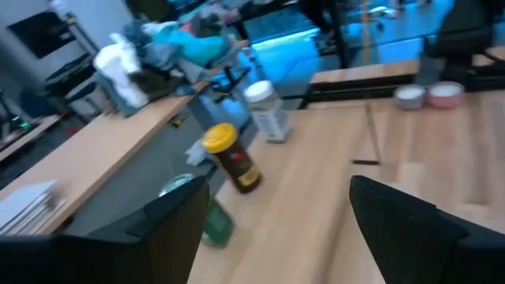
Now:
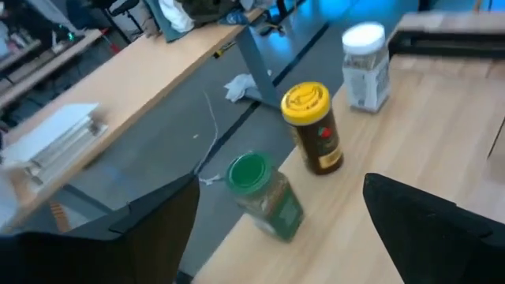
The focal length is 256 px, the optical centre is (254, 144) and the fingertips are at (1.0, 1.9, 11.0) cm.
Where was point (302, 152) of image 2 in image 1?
[228, 177]
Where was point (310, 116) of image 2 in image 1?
[222, 144]
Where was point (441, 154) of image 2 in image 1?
[325, 162]
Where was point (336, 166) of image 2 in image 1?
[255, 183]
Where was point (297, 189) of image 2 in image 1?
[226, 207]
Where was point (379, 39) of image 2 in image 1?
[269, 89]
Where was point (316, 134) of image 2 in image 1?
[229, 157]
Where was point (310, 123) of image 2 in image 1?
[223, 149]
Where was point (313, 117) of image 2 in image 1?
[224, 144]
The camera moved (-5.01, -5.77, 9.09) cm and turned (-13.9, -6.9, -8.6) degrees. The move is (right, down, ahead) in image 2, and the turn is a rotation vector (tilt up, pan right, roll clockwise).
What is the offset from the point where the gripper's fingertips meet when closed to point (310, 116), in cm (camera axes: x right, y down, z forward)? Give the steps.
In image 1: (222, 144)
Lens distortion: small
Corrected for the turn = (222, 144) rotated by (13.9, 6.9, 8.6) degrees = (258, 78)
Shift in x = 258 - 310 = -52 px
Pixels from centre = 258 - 254 = 4 px
Depth = (focal length * move right - pixels from centre * move ahead) / shift = (256 * (-5.01) - 4 * 9.09) / (-52) = (-1282.56 - 36.36) / (-52) = -1318.92 / (-52) = 25.4 cm
Right of the camera = (x - centre x) * depth / focal length = (310 - 254) * 25.4 / 256 = 5.6 cm
Down from the camera = (y - centre y) * depth / focal length = (116 - 144) * 25.4 / 256 = -2.8 cm
From the fingertips = (right, down, depth) - fingertips = (5.6, -2.8, 25.4) - (1.0, 1.9, 11.0) = (4.6, -4.7, 14.4) cm
Would the fingertips close on that exact spot? no
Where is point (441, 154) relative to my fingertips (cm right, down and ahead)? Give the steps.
In image 1: (325, 162)
Lens distortion: small
Corrected for the turn = (325, 162) rotated by (13.9, 6.9, 8.6) degrees = (361, 112)
Shift in x = 361 - 441 = -80 px
Pixels from centre = 361 - 254 = 107 px
Depth = (focal length * move right - pixels from centre * move ahead) / shift = (256 * (-5.01) - 107 * 9.09) / (-80) = (-1282.56 - 972.63) / (-80) = -2255.19 / (-80) = 28.2 cm
Right of the camera: about 20.9 cm
Down from the camera: about 1.1 cm
From the fingertips = (right, down, depth) - fingertips = (20.9, 1.1, 28.2) - (1.0, 1.9, 11.0) = (19.9, -0.8, 17.2) cm
Would the fingertips close on that exact spot? no
